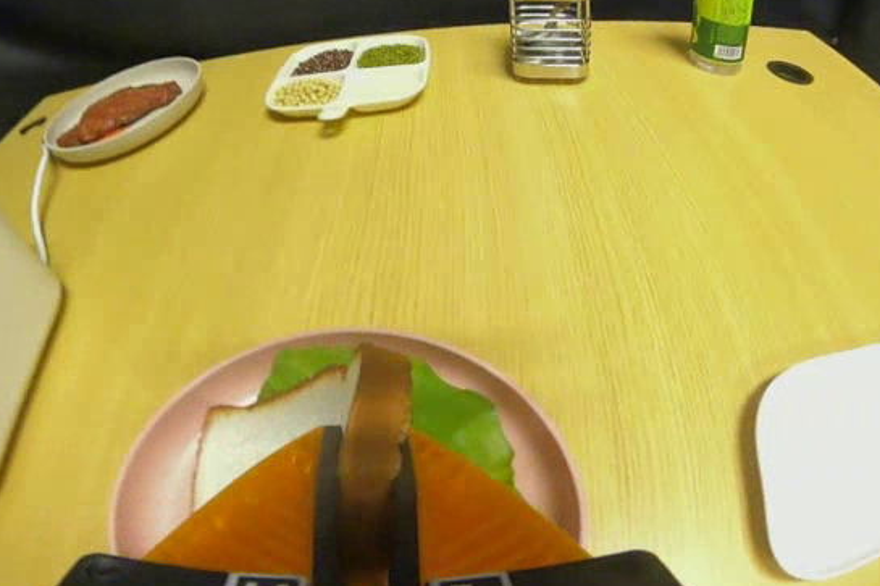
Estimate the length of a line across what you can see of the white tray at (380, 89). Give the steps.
Actual size ≈ 15.2 cm
Edges: (268, 87), (428, 68)
Size in pixels = √((428 − 268)² + (87 − 68)²) = 161 px
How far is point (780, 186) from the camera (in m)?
0.302
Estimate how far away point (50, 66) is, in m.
0.685
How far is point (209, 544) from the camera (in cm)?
8.1
